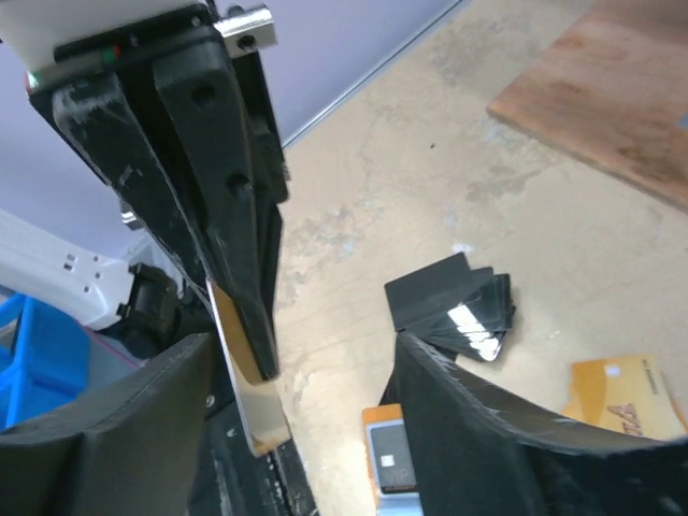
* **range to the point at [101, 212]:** 72 centimetres
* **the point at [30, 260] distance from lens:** 40 centimetres
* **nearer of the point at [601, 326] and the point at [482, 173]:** The point at [601, 326]
